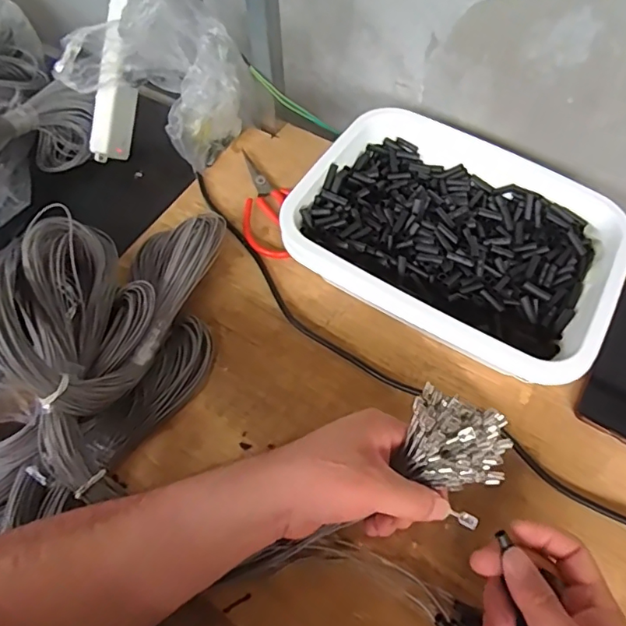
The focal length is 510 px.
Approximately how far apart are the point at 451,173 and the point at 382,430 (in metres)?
0.301

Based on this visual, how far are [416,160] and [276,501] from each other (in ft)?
1.221

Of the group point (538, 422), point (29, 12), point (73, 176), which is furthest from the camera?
point (29, 12)

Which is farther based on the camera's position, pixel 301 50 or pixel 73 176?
pixel 73 176

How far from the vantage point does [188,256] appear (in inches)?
19.42

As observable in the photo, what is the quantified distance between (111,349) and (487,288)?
1.103 feet

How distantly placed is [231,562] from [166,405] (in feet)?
0.521

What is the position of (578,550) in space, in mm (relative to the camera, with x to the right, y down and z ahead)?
(180, 160, 351)

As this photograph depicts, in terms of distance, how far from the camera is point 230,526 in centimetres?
34.8

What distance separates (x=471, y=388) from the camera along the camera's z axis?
473mm

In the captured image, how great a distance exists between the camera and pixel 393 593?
40.4cm

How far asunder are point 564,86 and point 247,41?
33.2 centimetres

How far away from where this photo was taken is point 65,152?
2.293 feet

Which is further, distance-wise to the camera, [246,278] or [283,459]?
[246,278]

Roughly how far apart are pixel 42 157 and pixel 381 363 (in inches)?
21.12

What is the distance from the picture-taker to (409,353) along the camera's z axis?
0.488 m

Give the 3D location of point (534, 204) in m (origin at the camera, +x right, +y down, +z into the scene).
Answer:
(0.221, -0.109, 0.497)

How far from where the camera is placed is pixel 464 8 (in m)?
0.478

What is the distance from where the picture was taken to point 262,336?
1.675 feet

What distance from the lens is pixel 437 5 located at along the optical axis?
0.489 m

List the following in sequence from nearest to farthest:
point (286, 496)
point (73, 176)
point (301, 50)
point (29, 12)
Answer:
1. point (286, 496)
2. point (301, 50)
3. point (73, 176)
4. point (29, 12)

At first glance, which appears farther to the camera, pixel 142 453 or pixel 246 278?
pixel 246 278

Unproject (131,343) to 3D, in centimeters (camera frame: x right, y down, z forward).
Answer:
(-15.7, 2.6, 45.7)
